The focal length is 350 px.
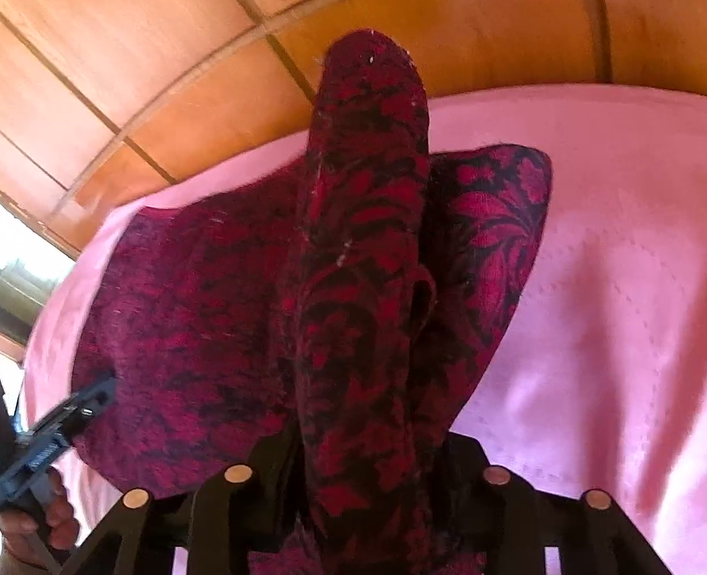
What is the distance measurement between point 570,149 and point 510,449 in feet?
0.768

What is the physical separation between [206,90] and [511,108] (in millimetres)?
435

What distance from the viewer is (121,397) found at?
22.0 centimetres

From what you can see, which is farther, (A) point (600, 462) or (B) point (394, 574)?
(A) point (600, 462)

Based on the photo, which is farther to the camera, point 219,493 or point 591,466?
point 591,466

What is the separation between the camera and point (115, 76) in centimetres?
40.1

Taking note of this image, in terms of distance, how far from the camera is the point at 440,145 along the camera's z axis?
11.70 inches

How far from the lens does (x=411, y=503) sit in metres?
0.069

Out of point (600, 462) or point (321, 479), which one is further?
point (600, 462)

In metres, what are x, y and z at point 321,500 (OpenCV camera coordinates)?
(-0.008, 0.049, 0.071)

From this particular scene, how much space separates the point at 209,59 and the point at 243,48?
0.193ft

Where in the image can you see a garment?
[364, 262]

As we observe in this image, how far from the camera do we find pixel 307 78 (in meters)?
0.425

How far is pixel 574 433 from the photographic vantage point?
157mm

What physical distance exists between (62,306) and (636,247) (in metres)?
0.927

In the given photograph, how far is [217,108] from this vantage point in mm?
488

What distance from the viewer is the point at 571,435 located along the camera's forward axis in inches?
6.19

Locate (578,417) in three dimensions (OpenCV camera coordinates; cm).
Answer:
(12.9, 7.1, 16.0)
